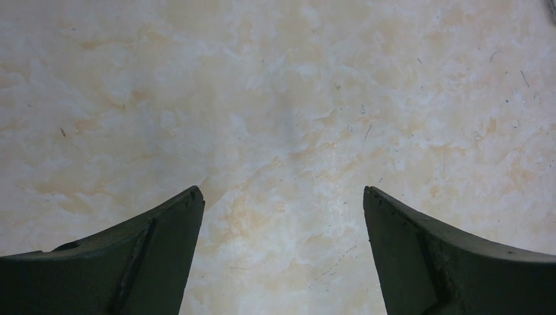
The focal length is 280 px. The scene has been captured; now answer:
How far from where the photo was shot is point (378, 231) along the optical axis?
0.126 m

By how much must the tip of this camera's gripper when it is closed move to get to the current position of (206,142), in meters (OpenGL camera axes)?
(-0.074, 0.034, -0.126)

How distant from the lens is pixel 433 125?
327 mm

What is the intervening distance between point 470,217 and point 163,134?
14.30 inches

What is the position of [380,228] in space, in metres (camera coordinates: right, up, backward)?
(0.043, -0.031, -0.124)

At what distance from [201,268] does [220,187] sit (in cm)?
8.3

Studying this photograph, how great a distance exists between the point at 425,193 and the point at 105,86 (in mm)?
352

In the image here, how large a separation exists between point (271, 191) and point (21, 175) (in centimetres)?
22.1

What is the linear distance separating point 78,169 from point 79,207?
3.4 cm

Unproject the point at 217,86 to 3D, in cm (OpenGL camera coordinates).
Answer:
(-6.4, 6.9, -27.5)

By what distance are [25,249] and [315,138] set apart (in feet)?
0.930

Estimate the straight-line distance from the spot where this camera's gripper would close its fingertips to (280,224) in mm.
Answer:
153

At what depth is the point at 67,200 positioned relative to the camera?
0.251m

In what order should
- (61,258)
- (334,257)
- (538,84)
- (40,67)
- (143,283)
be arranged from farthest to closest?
1. (538,84)
2. (334,257)
3. (40,67)
4. (143,283)
5. (61,258)

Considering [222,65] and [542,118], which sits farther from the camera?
[542,118]

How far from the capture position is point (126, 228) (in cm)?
9.1

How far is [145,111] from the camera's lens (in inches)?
10.31

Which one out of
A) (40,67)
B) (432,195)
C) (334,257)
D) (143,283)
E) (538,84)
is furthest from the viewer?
(538,84)

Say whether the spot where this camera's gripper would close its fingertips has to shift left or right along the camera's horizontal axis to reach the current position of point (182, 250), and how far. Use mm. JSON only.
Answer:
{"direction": "left", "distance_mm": 42}

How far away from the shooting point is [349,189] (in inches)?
12.13

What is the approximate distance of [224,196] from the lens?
11.04 inches

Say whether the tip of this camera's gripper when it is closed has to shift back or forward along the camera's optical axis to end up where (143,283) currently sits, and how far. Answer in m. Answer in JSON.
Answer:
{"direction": "back", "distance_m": 0.064}

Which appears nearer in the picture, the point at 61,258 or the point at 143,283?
the point at 61,258

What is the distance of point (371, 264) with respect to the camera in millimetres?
318

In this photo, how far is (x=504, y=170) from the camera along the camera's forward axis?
351mm

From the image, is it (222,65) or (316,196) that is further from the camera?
(316,196)

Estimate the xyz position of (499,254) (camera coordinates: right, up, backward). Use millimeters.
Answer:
(50, -22, -65)
